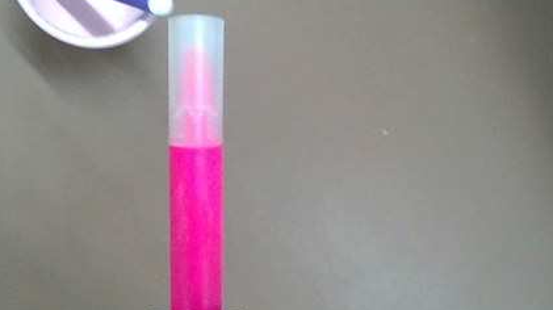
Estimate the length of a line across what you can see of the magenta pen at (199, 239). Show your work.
True span ~ 1.5 cm
Edges: (170, 239), (222, 239)
Span in pixels = 222 - 170 = 52 px
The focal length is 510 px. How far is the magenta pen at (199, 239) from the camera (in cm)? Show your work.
Depth = focal length * true span / span in pixels = 510 * 1.5 / 52 = 14.7 cm
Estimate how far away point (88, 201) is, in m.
0.41
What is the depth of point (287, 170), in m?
0.47
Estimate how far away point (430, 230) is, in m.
0.54
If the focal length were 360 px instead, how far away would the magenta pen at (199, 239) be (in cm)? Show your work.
Depth = focal length * true span / span in pixels = 360 * 1.5 / 52 = 10.4 cm
